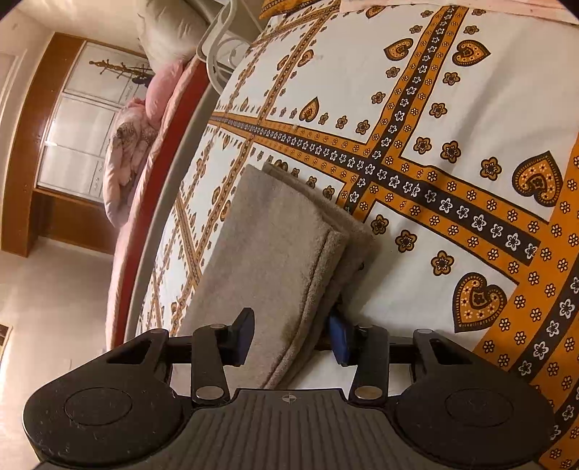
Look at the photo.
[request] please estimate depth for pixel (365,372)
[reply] 6.7 centimeters
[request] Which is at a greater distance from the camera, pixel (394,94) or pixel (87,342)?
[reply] pixel (87,342)
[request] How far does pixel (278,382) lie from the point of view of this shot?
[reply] 14.8 centimeters
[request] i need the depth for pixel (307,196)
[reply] 18.0 centimeters
